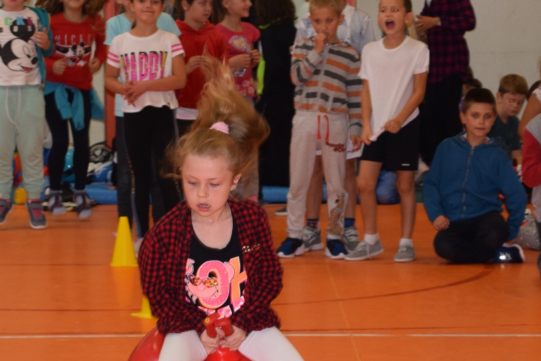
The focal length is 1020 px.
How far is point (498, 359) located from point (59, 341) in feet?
6.36

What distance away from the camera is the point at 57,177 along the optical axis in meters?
8.59

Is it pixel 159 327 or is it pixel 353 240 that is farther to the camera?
pixel 353 240

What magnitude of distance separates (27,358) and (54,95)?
14.1 feet

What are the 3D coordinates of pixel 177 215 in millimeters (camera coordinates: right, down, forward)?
(-284, 107, 3111)

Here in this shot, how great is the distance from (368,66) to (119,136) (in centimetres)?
182

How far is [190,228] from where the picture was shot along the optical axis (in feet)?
10.2

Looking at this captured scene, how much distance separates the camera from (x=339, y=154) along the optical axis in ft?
21.8

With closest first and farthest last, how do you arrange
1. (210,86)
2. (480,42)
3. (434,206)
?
(210,86), (434,206), (480,42)

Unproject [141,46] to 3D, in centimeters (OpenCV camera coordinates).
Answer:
(-83, -86, 662)

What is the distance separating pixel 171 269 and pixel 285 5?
484 centimetres

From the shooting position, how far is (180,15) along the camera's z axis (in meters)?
7.94

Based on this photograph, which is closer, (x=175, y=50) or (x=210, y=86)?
(x=210, y=86)

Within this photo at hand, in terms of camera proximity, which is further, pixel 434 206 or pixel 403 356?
pixel 434 206

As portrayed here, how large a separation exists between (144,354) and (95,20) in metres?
5.76

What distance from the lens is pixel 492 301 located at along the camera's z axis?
18.0 ft

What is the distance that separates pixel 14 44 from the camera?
7.52 m

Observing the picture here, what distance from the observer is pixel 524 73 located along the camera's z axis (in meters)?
11.5

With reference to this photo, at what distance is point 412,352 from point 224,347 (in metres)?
1.60

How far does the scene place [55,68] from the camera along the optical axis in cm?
798

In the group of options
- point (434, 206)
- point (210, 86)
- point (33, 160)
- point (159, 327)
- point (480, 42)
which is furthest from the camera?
point (480, 42)

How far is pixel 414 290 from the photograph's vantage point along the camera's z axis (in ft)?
18.9

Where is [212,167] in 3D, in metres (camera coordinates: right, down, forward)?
(-0.17, -0.04, 3.04)
